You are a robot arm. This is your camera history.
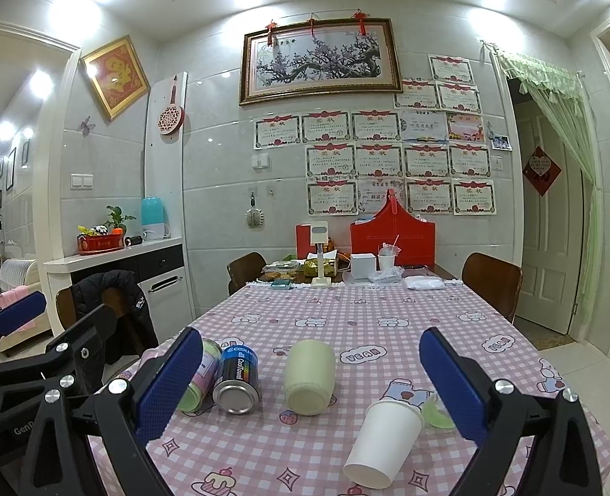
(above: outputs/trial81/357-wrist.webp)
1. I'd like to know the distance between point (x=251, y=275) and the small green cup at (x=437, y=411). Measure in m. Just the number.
1.04
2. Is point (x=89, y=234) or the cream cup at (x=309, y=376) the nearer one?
cream cup at (x=309, y=376)
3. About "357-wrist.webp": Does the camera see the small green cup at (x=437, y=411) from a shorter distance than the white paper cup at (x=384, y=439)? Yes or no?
No
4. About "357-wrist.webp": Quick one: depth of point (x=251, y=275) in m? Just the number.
1.23
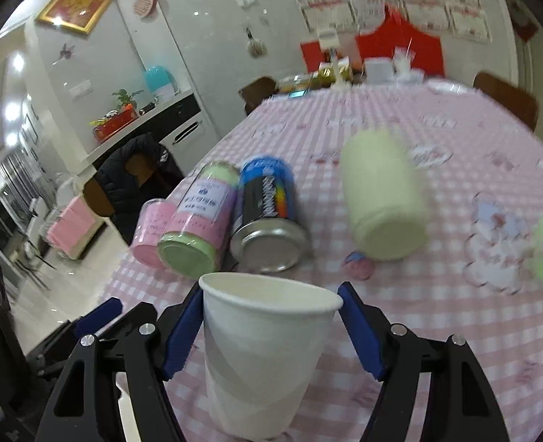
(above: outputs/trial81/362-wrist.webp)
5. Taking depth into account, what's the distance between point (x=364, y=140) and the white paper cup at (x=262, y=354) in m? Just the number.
0.19
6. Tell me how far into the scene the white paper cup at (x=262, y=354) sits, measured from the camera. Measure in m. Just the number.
0.08
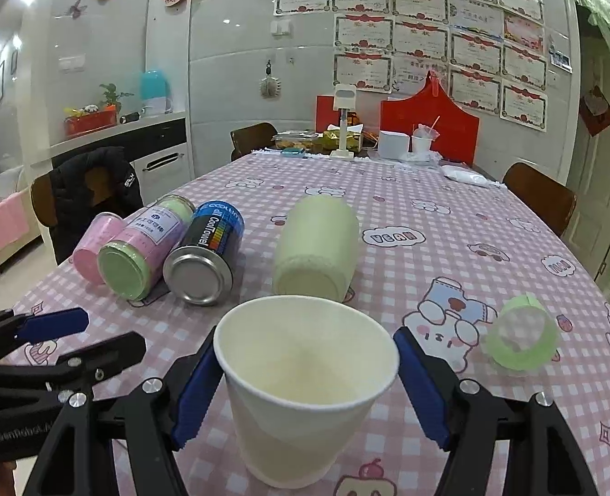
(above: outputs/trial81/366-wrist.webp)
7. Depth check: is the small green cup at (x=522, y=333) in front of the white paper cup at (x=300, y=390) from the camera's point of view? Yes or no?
No
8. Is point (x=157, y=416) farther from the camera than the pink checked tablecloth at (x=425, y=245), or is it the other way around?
pink checked tablecloth at (x=425, y=245)
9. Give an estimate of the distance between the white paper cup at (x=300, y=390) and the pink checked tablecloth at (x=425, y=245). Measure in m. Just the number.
0.31
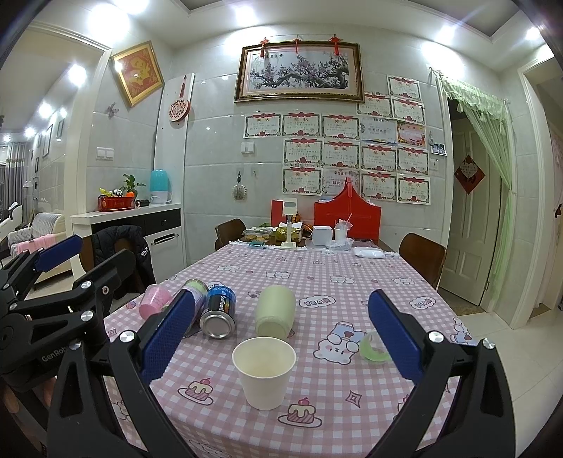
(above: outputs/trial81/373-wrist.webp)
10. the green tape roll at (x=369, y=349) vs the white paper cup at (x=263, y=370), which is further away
green tape roll
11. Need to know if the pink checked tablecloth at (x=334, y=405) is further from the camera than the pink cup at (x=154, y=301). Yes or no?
No
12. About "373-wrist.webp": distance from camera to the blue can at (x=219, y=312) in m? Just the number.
0.35
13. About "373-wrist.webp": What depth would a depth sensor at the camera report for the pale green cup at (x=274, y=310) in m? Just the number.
0.36
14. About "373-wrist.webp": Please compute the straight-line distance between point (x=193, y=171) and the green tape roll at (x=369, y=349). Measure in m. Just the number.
1.71
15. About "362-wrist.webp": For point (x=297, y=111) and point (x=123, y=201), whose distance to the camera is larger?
point (x=123, y=201)
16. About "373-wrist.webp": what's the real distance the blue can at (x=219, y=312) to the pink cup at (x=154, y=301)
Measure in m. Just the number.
0.15
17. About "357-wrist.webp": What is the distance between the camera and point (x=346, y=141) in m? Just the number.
1.42
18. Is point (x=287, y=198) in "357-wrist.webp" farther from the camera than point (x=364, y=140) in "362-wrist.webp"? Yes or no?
Yes
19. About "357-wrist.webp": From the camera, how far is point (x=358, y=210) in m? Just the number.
1.46
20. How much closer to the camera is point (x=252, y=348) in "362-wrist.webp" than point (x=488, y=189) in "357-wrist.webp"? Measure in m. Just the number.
1.21
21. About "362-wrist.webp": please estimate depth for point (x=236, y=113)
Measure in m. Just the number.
1.37
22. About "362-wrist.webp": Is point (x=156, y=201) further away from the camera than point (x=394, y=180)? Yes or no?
Yes
